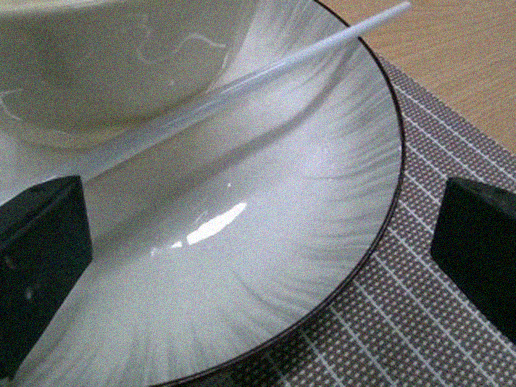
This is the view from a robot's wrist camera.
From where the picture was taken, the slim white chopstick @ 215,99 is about 141 mm away.
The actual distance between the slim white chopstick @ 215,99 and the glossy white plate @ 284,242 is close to 67 mm.
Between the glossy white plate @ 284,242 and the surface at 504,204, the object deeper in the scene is the glossy white plate @ 284,242.
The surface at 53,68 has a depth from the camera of 69 mm.
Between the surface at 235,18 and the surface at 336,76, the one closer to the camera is the surface at 235,18.
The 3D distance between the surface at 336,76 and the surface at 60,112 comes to 104 mm.
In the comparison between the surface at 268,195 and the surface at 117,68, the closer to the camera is the surface at 117,68.
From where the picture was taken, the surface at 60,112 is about 82 mm away.
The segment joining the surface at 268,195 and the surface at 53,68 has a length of 76 mm.
